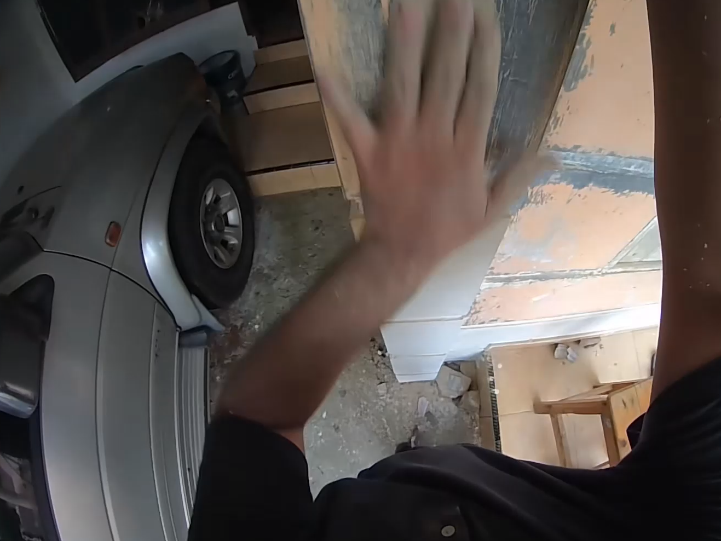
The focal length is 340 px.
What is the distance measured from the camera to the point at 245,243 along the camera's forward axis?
1.73 metres

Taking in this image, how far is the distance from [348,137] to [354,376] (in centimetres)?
138.0

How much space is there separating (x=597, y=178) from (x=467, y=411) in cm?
126.9

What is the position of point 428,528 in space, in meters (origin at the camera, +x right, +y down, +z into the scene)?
(0.047, 0.211, 0.211)

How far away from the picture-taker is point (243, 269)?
5.621 feet

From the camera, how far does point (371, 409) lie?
1.41 metres

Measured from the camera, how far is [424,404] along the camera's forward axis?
139.2 cm

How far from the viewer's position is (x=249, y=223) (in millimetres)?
1800

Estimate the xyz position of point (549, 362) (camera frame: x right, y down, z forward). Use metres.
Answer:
(0.742, 0.364, 1.143)

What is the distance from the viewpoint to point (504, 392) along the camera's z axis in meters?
1.13

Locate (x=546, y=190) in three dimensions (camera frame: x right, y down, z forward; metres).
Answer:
(0.231, -0.105, 0.370)

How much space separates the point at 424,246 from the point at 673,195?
0.544ft

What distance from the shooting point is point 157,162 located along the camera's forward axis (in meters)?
0.97

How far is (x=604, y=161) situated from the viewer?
318mm

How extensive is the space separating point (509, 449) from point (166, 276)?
54.48 inches

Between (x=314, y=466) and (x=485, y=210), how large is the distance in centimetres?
151.2

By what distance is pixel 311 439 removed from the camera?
4.574 feet
